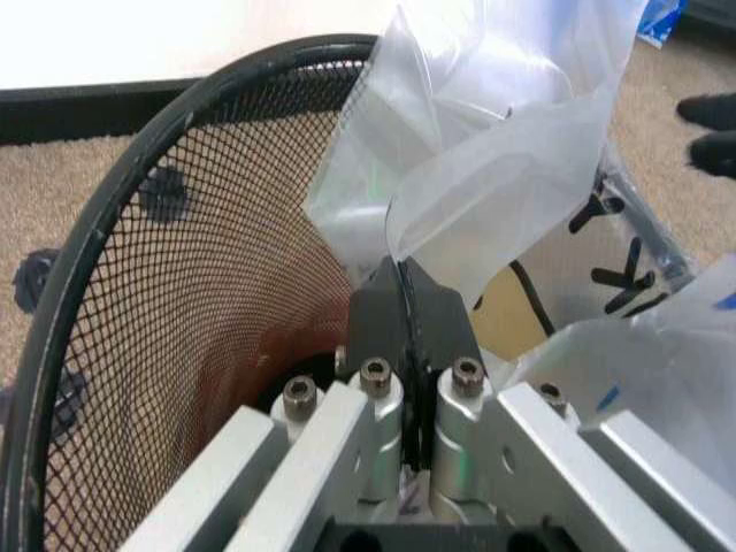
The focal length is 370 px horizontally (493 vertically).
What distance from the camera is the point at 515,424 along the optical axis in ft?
0.231

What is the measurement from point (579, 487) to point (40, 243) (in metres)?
0.479

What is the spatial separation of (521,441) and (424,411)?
2.9 centimetres

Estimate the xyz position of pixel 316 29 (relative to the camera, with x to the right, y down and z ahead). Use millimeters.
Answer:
(-56, -218, 429)

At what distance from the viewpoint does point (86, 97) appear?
39.2 centimetres

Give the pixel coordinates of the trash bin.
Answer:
(151, 246)

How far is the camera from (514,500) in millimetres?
75

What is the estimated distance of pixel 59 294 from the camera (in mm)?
109

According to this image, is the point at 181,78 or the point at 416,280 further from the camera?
the point at 181,78

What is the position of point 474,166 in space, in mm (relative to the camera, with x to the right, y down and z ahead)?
(40, -32, 138)

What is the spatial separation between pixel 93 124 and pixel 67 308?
395 mm

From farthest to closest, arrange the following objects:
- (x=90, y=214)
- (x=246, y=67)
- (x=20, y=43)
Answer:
1. (x=20, y=43)
2. (x=246, y=67)
3. (x=90, y=214)

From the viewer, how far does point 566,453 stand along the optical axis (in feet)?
0.209

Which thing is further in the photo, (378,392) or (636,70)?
(636,70)

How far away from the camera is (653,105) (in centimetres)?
69.0

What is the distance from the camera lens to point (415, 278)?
126 mm

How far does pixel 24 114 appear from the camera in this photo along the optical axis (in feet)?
1.252

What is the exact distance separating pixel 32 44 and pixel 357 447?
17.76 inches
